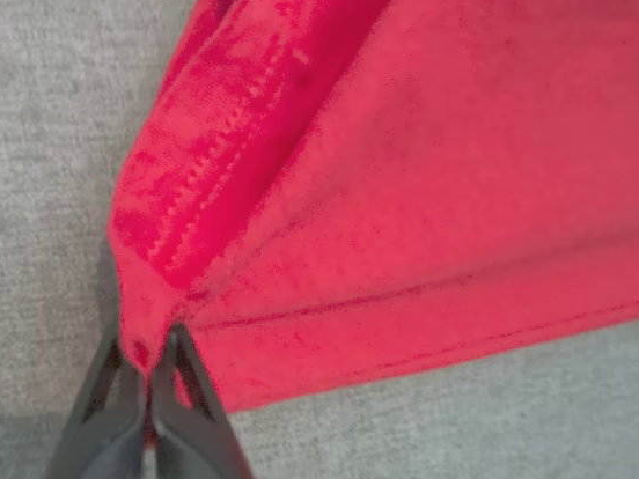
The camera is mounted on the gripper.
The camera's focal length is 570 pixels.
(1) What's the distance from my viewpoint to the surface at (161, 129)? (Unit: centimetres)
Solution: 11.1 centimetres
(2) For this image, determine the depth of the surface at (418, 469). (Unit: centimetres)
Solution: 13.3 centimetres
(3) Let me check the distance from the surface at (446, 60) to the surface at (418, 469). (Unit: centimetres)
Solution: 9.2 centimetres
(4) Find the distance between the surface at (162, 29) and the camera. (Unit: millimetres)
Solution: 124 millimetres
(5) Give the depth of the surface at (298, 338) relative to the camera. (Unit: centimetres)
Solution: 12.2 centimetres
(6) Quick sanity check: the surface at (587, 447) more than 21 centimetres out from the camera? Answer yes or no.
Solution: no
